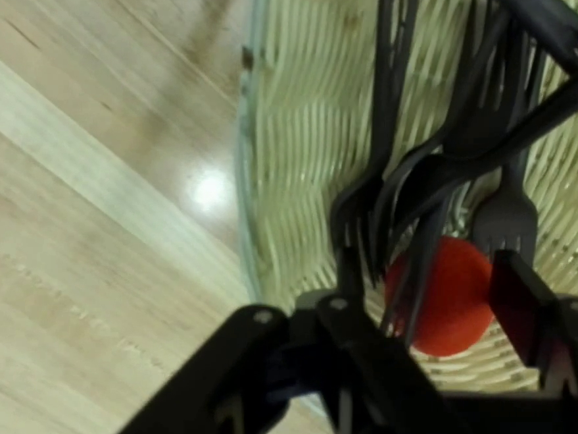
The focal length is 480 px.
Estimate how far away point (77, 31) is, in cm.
18.4
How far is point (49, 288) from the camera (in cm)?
24.0
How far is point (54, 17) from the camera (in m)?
0.18
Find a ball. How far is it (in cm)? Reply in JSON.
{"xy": [457, 299], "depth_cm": 16.2}
